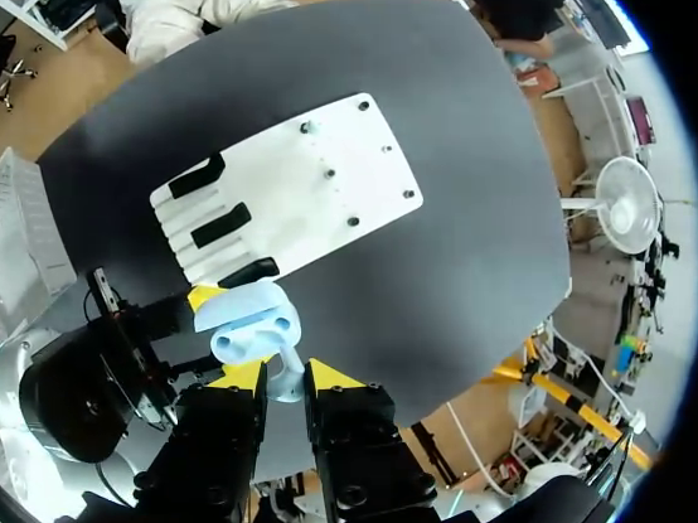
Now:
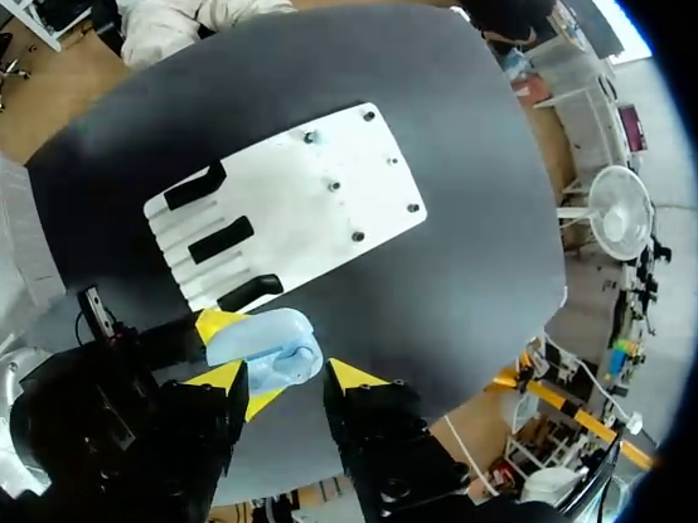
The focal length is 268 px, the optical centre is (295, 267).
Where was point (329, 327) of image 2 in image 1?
[326, 308]
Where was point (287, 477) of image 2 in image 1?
[287, 459]
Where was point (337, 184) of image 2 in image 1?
[332, 172]
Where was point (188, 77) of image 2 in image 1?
[189, 73]
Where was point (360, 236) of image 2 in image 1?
[356, 221]
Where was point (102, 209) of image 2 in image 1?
[111, 200]
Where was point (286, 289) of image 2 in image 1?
[283, 272]
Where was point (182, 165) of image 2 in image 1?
[184, 157]
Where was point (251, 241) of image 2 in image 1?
[250, 226]
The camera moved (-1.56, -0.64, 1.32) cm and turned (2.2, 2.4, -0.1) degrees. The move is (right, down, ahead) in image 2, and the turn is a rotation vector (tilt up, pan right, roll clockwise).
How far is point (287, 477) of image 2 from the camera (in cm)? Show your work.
In image 1: (287, 459)
Lens distortion: too large to triangulate
Depth ≈ 32.9 cm
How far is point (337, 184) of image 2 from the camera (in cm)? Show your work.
In image 1: (332, 172)
Lens distortion: small
Without the rotation = (332, 172) rotated by (-2.2, -2.4, 0.1) degrees = (320, 184)
Disparity in x = 320 - 337 = -17 px
Pixels from centre = 320 - 295 = 25 px
Depth = (focal length * move right - pixels from centre * move ahead) / disparity = (268 * (-1.56) - 25 * 1.32) / (-17) = (-418.08 - 33) / (-17) = -451.08 / (-17) = 26.5 cm
